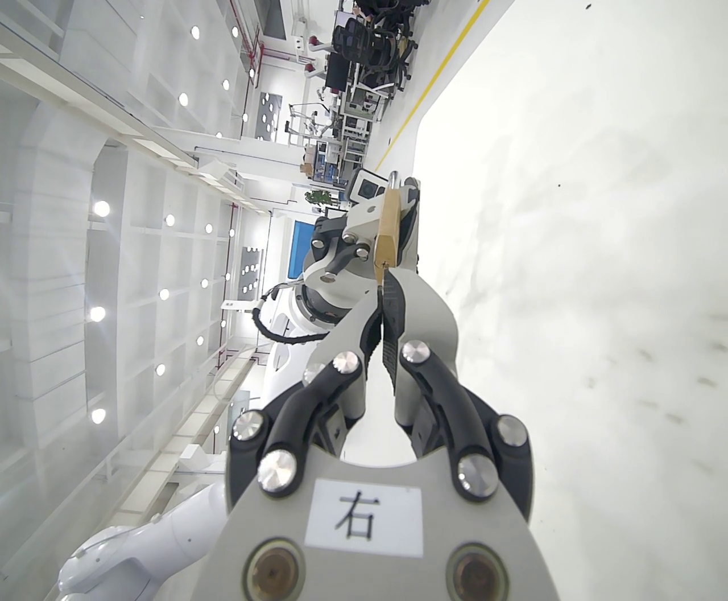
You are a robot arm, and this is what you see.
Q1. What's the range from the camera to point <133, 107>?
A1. 3.49 m

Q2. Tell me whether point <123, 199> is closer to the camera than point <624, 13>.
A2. no

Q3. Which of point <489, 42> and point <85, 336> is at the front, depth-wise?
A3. point <489, 42>

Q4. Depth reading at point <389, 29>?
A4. 3.63 m

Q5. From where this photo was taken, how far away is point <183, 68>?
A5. 4.26 m

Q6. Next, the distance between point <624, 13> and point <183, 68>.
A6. 6.36 m

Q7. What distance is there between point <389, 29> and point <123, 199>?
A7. 4.49 m

